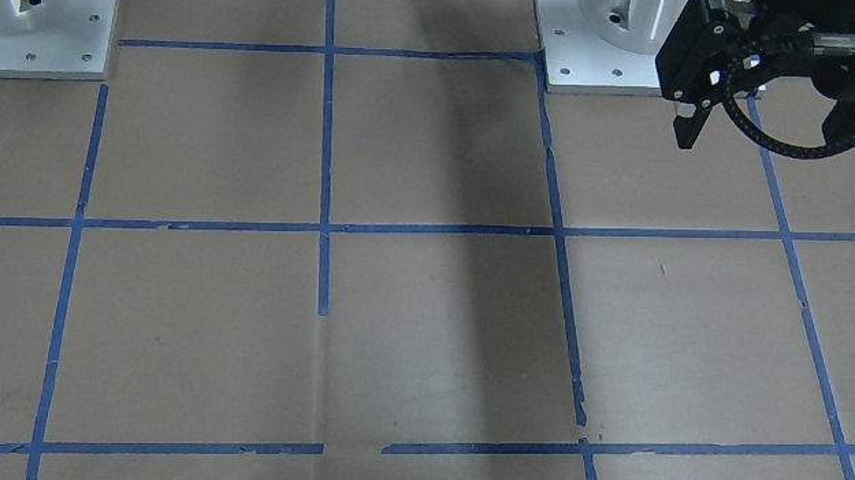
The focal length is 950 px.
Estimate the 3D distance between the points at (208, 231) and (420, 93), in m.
0.29
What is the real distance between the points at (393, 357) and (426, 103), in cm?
31.7
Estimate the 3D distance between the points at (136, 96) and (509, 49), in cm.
42.5
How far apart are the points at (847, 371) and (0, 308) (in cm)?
81.0
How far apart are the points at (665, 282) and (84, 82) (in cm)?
65.9
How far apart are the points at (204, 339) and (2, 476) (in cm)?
21.2
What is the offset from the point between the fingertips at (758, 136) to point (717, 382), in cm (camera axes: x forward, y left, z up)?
33.4, -8.8, -17.4
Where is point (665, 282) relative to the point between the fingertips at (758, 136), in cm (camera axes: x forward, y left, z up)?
38.5, -5.3, -7.7
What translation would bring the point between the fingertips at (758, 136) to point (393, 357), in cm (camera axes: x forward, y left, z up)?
33.1, 22.0, -15.0
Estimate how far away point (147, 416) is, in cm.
86.3
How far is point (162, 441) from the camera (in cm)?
85.2
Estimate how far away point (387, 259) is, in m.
0.95
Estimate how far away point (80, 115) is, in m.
1.03
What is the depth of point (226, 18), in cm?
110.5
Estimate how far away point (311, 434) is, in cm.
86.0
